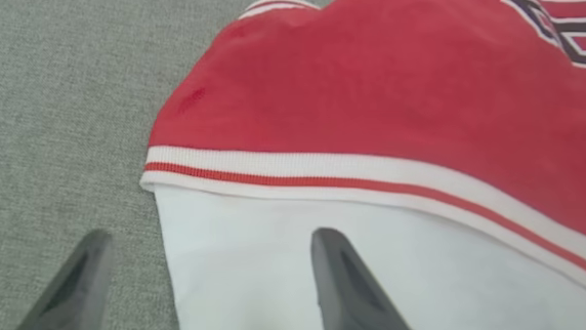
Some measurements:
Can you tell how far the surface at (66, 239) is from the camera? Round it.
15cm
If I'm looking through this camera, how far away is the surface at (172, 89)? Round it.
20cm
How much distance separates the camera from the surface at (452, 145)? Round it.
18cm
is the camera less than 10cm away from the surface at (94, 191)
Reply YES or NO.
NO
